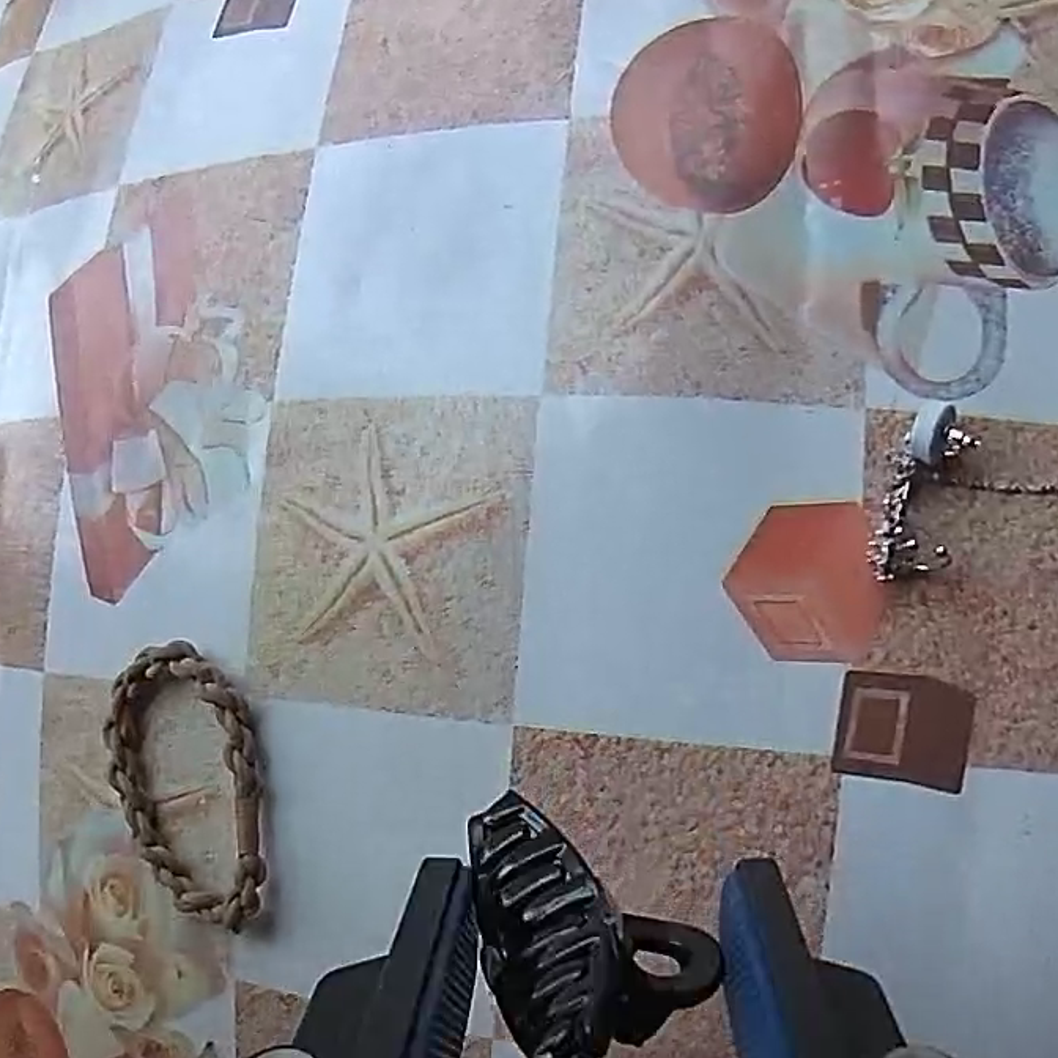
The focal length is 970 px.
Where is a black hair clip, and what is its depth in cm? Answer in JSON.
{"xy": [580, 978], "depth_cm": 11.3}
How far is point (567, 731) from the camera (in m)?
0.192
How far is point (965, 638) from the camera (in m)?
0.175
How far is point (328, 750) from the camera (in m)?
0.205
